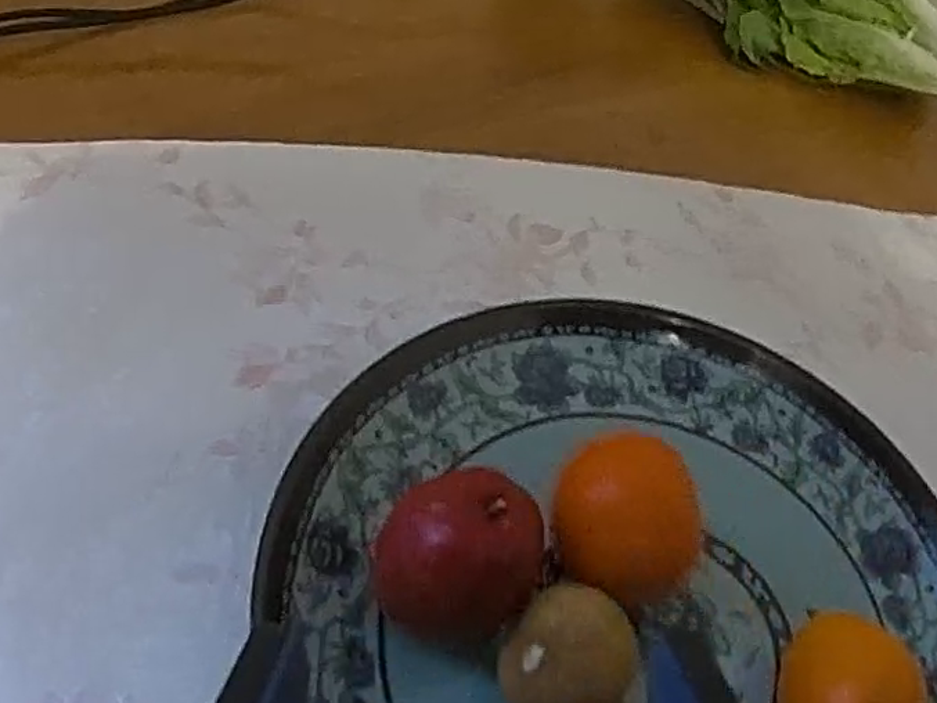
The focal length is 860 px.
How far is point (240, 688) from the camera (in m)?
0.100
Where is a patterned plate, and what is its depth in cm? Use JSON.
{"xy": [818, 519], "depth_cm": 21.1}
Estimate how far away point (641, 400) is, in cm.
21.8
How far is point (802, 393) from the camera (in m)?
0.220
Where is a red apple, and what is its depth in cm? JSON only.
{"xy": [456, 562], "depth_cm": 15.0}
